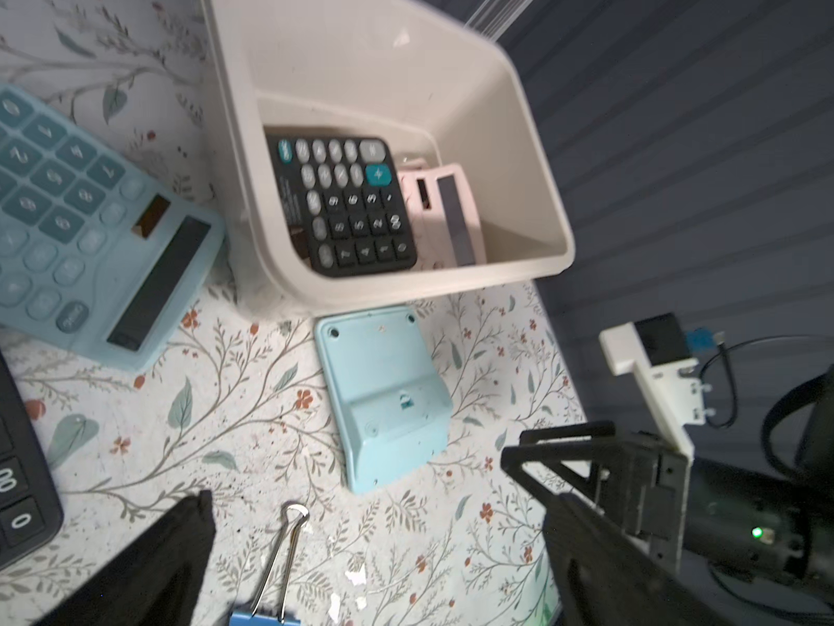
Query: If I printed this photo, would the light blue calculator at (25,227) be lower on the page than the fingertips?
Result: No
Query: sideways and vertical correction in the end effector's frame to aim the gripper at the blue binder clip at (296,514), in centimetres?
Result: Left: 5.9cm and down: 16.0cm
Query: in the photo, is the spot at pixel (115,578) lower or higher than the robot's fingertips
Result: Lower
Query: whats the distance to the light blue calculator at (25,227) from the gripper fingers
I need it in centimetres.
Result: Roughly 24.0cm
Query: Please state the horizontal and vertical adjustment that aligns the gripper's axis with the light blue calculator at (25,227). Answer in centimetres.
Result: Left: 19.5cm and up: 3.9cm
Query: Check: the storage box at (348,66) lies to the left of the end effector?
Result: Yes
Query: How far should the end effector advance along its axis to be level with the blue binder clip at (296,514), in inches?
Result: Roughly 4.4in
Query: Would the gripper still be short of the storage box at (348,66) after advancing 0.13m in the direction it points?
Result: Yes
